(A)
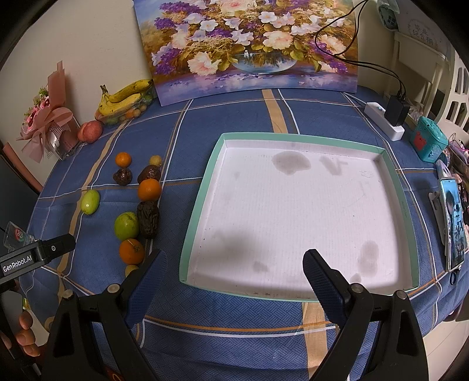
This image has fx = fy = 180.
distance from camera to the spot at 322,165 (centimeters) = 25.0
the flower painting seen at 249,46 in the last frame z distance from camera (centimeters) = 32.1
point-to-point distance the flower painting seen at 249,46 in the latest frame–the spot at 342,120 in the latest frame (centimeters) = 28.4
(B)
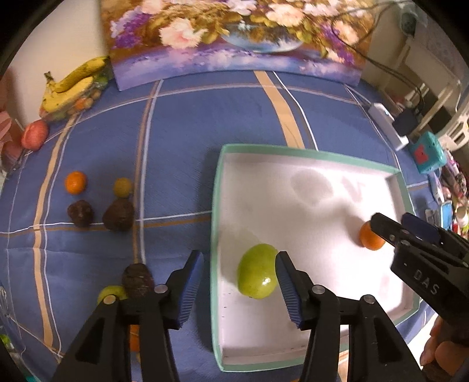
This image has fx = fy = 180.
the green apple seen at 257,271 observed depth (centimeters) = 13.9
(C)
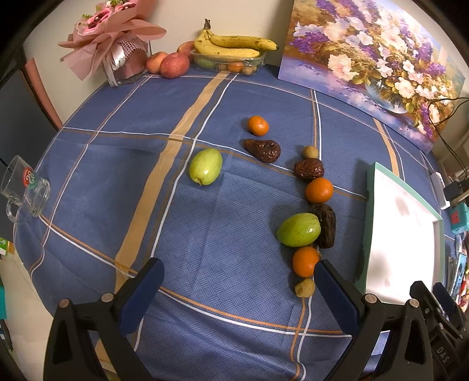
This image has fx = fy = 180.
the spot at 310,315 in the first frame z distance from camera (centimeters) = 15.1
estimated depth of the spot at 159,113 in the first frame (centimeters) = 41.7
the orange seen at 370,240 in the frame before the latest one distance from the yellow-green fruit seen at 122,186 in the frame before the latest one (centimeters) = 29.0
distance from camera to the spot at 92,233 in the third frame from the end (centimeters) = 24.8
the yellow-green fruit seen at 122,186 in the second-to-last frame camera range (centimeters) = 17.5
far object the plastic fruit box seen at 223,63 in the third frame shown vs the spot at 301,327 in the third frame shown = plastic fruit box seen at 223,63 in the third frame shown
